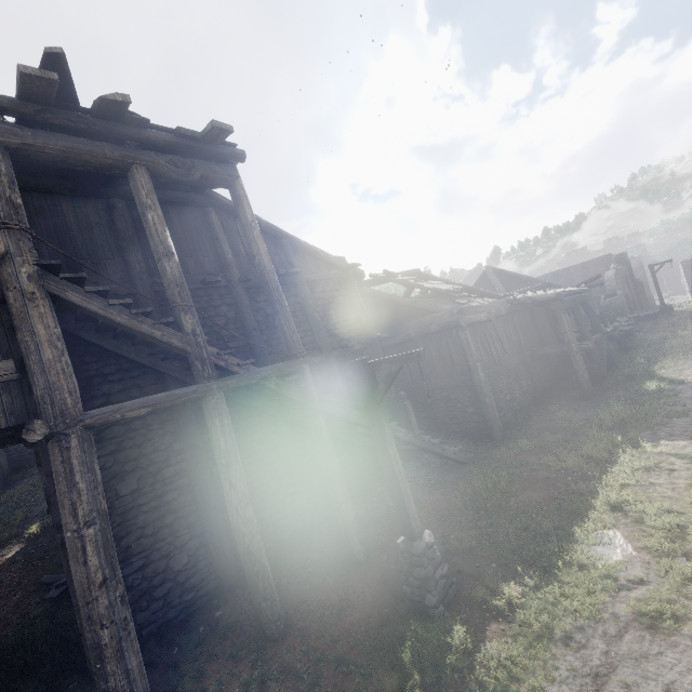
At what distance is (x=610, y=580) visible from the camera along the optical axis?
5.80 metres

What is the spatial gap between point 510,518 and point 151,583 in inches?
328

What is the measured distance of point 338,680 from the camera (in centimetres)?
546

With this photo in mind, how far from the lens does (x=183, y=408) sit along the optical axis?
27.8 ft

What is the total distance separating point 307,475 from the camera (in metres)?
10.4

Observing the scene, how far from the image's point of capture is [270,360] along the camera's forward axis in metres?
10.6

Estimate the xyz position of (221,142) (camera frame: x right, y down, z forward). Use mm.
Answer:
(-2907, -4745, 8055)

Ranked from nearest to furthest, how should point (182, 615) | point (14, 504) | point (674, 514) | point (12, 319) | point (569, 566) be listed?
point (12, 319) → point (569, 566) → point (674, 514) → point (182, 615) → point (14, 504)

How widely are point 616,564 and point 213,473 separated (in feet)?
27.7

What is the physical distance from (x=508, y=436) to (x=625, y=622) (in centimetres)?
893

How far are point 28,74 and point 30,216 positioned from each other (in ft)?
10.7

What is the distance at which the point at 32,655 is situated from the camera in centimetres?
677

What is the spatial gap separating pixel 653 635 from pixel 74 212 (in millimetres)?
13151

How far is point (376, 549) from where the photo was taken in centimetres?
870

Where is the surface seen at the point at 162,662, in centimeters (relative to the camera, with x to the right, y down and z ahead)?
(-340, 587, 643)

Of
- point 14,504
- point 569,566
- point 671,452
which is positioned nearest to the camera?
point 569,566

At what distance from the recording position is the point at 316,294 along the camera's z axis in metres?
12.4

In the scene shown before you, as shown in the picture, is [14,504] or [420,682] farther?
[14,504]

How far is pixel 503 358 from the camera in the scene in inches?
615

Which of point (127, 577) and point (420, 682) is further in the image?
point (127, 577)

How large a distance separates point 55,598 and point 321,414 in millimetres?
8082

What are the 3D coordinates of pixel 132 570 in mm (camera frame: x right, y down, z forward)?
(-4451, 4676, 7211)

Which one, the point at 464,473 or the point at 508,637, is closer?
the point at 508,637
